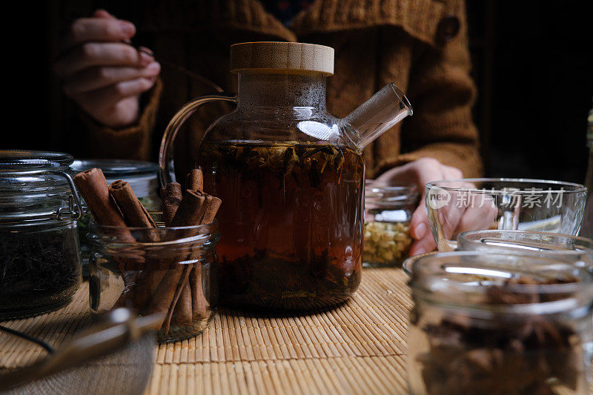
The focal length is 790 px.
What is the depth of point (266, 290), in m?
0.522
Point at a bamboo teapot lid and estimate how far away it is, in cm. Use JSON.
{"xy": [282, 58], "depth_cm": 51.4}
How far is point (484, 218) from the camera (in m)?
0.559
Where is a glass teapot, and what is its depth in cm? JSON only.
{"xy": [286, 178], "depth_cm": 51.2}
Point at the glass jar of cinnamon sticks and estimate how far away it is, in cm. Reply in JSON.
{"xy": [154, 253], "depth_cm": 47.3}
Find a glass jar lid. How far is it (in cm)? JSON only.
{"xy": [117, 167], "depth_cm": 63.2}
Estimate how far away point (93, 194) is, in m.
0.483
